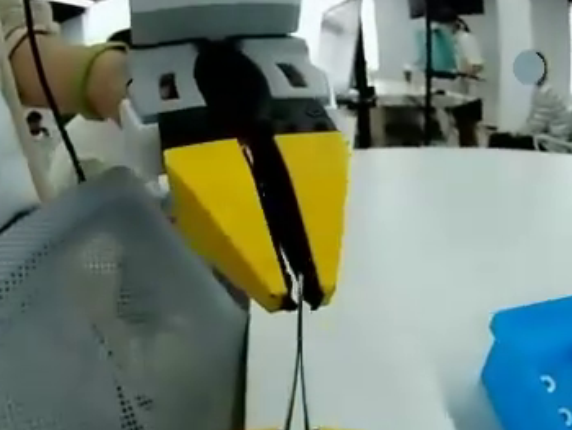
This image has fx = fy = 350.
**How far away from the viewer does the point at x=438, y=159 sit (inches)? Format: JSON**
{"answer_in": 25}

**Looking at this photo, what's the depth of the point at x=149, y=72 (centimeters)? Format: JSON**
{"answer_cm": 12}

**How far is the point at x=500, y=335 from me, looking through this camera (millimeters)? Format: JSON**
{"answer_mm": 163}

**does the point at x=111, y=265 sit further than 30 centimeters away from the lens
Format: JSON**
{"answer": false}

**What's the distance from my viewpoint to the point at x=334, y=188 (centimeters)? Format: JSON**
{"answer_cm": 8}

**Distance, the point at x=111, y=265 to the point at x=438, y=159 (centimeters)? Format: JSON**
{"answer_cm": 62}

